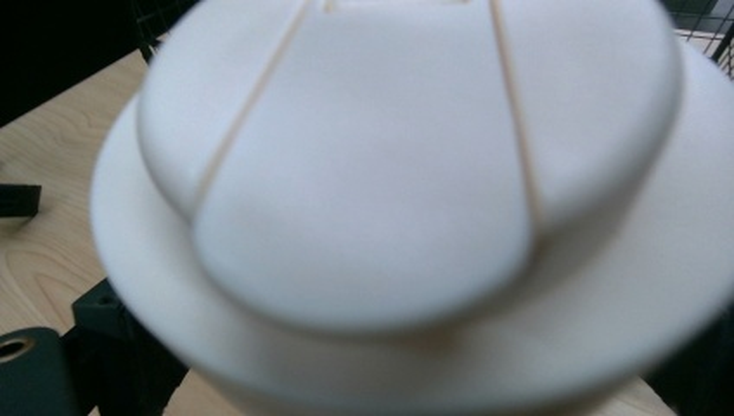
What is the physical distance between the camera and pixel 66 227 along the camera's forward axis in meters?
0.273

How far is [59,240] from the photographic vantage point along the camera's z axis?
0.874 ft

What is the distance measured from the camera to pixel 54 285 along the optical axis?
241 millimetres

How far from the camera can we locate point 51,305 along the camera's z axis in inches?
9.08

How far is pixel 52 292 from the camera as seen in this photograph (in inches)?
9.35

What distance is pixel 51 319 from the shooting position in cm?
22.5

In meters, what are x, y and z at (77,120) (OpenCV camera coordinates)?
(-0.283, -0.085, 0.365)

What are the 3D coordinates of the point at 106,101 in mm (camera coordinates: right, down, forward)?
(-266, -109, 383)

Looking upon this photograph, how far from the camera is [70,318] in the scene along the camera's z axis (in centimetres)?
22.3

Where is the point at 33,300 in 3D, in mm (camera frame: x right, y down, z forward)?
(-209, 58, 235)

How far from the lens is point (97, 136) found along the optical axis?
1.128 ft

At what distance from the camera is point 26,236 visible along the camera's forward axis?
27.2 cm
